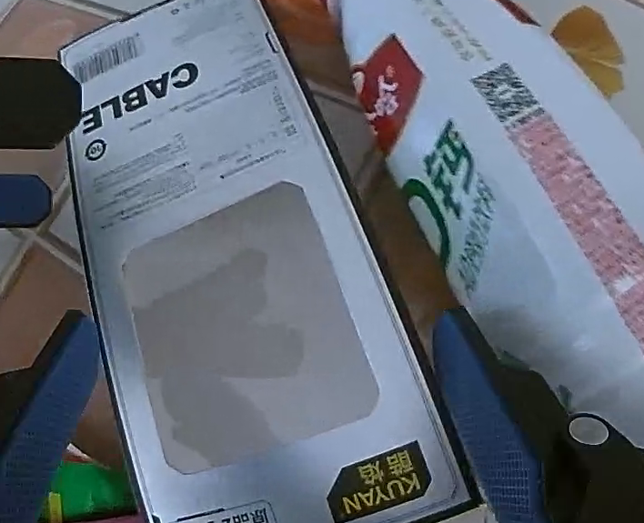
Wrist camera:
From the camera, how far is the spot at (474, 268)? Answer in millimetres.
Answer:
125 mm
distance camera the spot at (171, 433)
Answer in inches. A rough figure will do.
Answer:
5 in
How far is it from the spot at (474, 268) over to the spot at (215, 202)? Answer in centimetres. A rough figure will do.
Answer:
7 cm
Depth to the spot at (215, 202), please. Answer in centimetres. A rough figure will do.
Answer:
15 cm
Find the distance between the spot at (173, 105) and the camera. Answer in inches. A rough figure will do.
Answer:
6 in
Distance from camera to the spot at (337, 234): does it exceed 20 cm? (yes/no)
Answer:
no
